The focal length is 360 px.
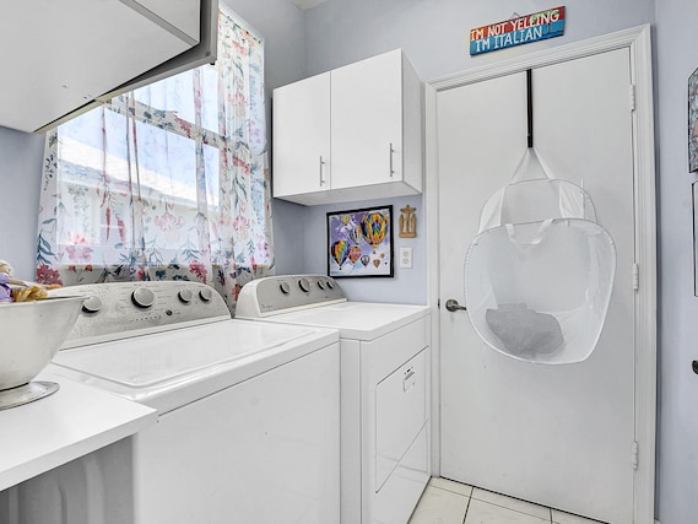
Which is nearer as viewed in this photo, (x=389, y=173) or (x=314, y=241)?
(x=389, y=173)

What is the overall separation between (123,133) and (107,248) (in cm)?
47

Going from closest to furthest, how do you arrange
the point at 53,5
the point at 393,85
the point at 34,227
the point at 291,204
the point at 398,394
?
the point at 53,5 → the point at 34,227 → the point at 398,394 → the point at 393,85 → the point at 291,204

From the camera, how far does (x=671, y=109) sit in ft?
4.85

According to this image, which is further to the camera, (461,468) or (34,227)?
(461,468)

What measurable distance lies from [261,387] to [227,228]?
3.66 ft

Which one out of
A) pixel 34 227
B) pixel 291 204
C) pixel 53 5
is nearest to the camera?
pixel 53 5

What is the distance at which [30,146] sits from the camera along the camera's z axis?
4.04 ft

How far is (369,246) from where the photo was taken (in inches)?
90.7

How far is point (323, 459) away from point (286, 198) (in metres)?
1.53

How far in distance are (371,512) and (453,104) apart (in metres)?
2.05

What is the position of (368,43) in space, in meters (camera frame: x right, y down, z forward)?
(0.13, -1.43, 2.35)

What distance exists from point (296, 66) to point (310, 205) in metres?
0.98

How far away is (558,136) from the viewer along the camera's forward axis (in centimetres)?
182

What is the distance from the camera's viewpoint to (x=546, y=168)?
1.83 metres

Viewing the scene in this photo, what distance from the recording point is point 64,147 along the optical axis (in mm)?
1305

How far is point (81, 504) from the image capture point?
2.39ft

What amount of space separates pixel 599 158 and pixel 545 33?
727 millimetres

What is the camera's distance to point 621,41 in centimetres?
169

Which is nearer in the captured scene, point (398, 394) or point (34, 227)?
point (34, 227)

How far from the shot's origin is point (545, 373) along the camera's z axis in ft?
6.06

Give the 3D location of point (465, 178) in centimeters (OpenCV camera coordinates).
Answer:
(66, -48, 204)

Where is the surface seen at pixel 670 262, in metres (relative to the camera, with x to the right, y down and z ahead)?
(1.39, 0.00, 1.54)
